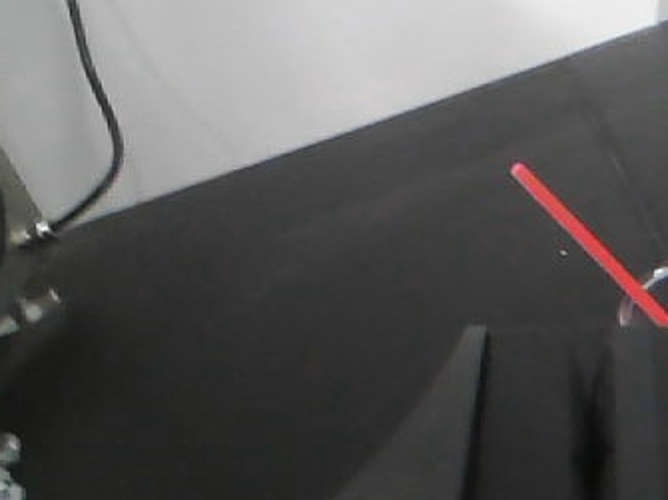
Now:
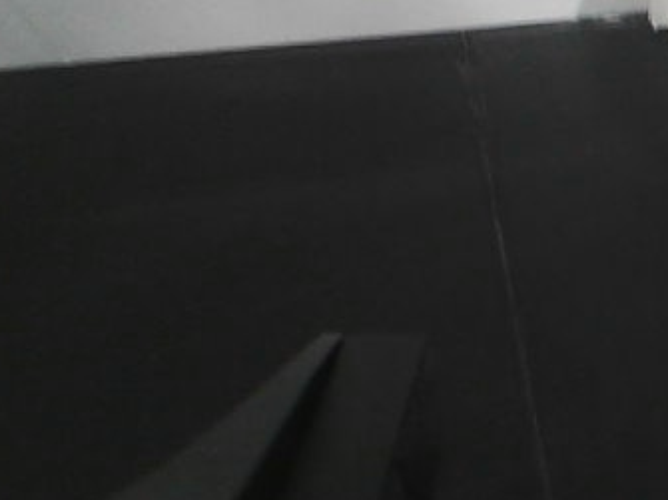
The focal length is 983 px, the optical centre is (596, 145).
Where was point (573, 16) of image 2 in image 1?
[653, 22]
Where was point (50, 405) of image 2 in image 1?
[262, 341]
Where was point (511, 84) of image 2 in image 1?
[608, 74]
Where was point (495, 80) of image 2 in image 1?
[594, 75]
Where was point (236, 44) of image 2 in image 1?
[378, 117]
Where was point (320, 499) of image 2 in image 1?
on the gripper
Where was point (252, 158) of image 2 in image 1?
[401, 172]
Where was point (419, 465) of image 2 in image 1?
on the gripper
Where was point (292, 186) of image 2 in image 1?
[435, 178]
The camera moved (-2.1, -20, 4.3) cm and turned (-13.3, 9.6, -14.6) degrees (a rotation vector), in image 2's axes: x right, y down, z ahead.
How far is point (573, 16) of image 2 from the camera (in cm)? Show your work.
Match in image 1: (653, 22)
Lens distortion: small
Without the rotation = (653, 22) rotated by (13.3, -9.6, 14.6) degrees = (549, -221)
Parallax in y = -221 - 16 = -237 px
Pixels from centre = -221 - 145 = -366 px
Depth = (focal length × move down - pixels from centre × move ahead) / parallax = (983 × (-20) - (-366) × 4.3) / (-237) = (-19660 - (-1573.8)) / (-237) = -18086.2 / (-237) = 76.3 cm
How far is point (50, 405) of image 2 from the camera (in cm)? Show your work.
Match in image 1: (262, 341)
Lens distortion: small
Without the rotation = (262, 341) rotated by (13.3, -9.6, 14.6) degrees = (58, 0)
Parallax in y = 0 - 405 = -405 px
Pixels from centre = 0 - 145 = -145 px
Depth = (focal length × move down - pixels from centre × move ahead) / parallax = (983 × (-20) - (-145) × 4.3) / (-405) = (-19660 - (-623.5)) / (-405) = -19036.5 / (-405) = 47.0 cm
